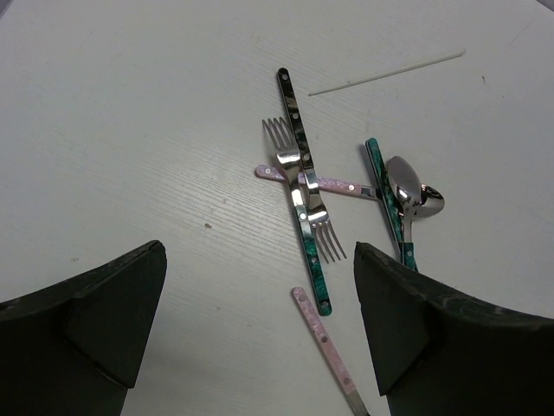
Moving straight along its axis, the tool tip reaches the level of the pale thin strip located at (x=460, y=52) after 0.358 m.
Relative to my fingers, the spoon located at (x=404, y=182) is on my right.
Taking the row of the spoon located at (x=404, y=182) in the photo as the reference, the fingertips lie below it.
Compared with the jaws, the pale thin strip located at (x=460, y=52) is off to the right.
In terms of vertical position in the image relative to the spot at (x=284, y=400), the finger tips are further up.
